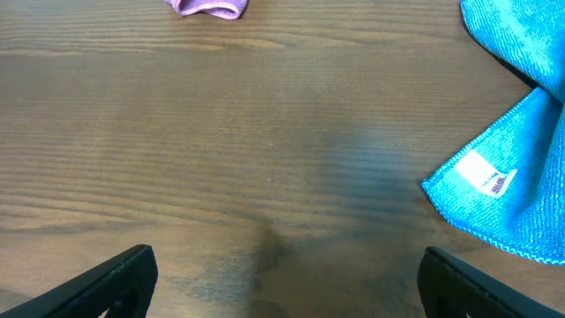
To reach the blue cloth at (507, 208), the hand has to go right.
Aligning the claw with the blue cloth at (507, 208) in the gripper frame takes 14 centimeters to the right and 4 centimeters down.
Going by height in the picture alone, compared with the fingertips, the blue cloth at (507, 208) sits higher.
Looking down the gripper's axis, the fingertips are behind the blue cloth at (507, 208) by 8 centimeters.
